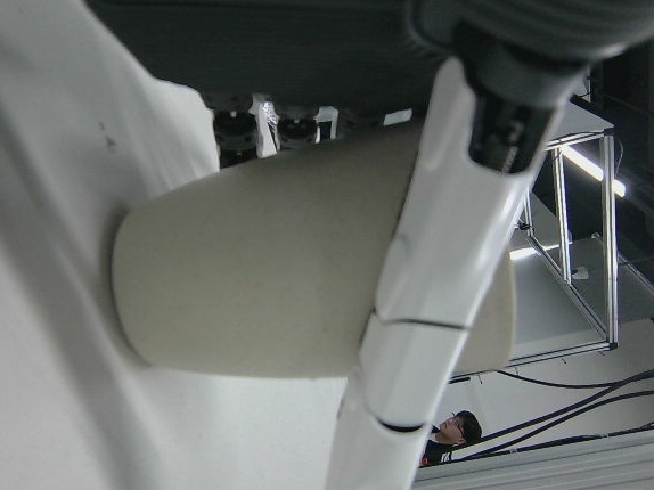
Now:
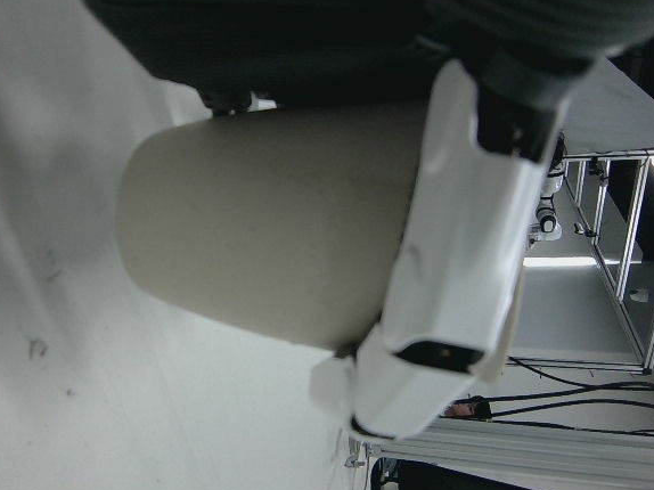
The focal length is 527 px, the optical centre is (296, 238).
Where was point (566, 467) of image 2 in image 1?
[603, 481]
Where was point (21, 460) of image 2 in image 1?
out of view
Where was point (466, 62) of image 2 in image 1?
on the gripper
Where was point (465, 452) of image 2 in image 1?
out of view
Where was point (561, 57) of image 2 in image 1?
on the gripper
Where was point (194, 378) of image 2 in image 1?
out of view
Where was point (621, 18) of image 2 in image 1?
on the gripper
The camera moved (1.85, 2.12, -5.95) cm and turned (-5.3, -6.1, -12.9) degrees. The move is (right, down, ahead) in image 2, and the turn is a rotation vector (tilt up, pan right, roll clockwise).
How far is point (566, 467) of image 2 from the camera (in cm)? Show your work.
Same point in image 1: (603, 481)
Lens distortion: small
Corrected for the turn = (603, 481) rotated by (5.3, 6.1, 12.9) degrees = (607, 506)
Parallax in x = 607 - 566 = 41 px
Pixels from centre = 607 - 296 = 311 px
Depth = (focal length · move right - pixels from centre · move ahead) / parallax = (527 · 1.85 - 311 · (-5.95)) / 41 = (974.95 - (-1850.45)) / 41 = 2825.4 / 41 = 68.9 cm
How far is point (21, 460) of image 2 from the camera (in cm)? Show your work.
Same point in image 1: out of view, so can't triangulate
Depth by eye ≈ 15.9 cm
